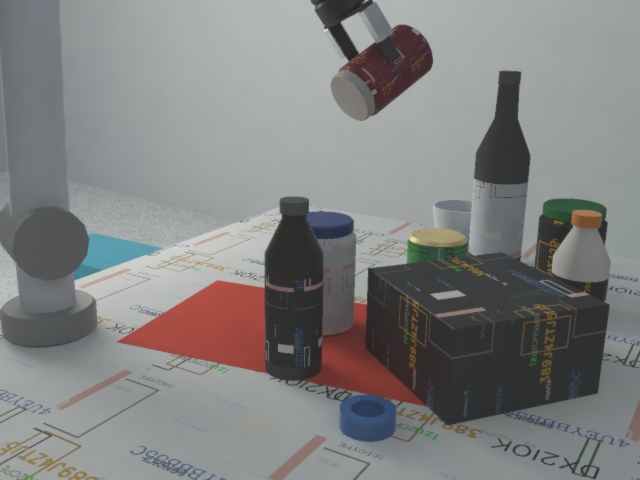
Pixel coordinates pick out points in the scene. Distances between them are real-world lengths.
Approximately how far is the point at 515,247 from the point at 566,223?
5.95 inches

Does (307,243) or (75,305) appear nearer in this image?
(307,243)

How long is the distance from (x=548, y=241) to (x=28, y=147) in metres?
0.63

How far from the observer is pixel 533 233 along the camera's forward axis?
321.3 cm

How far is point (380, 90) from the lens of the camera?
1.02 metres

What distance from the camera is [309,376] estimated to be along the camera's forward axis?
2.571ft

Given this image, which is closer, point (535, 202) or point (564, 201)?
point (564, 201)

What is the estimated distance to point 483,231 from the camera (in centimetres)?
105.4

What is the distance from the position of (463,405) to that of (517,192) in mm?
426

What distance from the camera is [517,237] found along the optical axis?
1055 mm

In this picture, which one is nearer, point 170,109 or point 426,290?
point 426,290

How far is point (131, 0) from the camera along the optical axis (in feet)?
15.02

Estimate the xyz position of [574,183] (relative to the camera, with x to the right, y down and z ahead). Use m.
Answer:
(1.051, -0.233, 3.050)

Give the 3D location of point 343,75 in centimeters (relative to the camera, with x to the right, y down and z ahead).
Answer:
(3.2, -22.7, 102.1)

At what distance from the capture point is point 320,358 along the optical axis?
794 millimetres

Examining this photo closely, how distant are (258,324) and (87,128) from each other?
4611mm

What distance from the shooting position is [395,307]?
774mm
